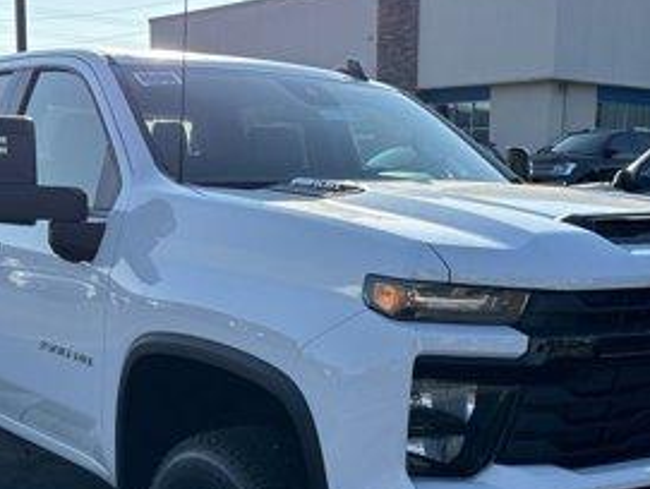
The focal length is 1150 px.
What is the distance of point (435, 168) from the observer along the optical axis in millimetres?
4504

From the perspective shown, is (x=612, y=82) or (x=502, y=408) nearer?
(x=502, y=408)

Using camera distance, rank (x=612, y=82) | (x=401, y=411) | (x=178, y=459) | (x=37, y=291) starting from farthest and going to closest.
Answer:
(x=612, y=82) > (x=37, y=291) > (x=178, y=459) > (x=401, y=411)

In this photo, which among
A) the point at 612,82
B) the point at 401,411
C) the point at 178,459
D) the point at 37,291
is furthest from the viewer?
the point at 612,82

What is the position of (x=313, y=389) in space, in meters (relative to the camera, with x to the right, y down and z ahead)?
(-0.03, 0.36, 2.88)

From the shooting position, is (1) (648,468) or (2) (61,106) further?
(2) (61,106)

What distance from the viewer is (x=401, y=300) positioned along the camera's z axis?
8.99 feet

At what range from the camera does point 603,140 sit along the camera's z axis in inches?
711

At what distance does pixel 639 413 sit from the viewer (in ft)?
9.52

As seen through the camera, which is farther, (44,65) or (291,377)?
(44,65)

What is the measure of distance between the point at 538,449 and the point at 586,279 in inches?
16.9

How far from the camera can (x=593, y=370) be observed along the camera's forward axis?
9.20 feet

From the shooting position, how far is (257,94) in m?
4.43

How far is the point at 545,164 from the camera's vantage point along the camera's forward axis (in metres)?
17.6

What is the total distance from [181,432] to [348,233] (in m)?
1.23

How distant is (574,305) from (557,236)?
223 mm

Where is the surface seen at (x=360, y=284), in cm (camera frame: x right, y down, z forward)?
(9, 10, 284)

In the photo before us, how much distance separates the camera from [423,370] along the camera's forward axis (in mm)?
2699

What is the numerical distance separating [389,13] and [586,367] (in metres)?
28.7

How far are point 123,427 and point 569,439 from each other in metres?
1.59

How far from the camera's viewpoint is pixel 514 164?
17.6ft

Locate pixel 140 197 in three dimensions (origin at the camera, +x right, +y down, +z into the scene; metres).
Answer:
(-0.59, -0.15, 3.76)

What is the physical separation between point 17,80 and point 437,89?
25808mm
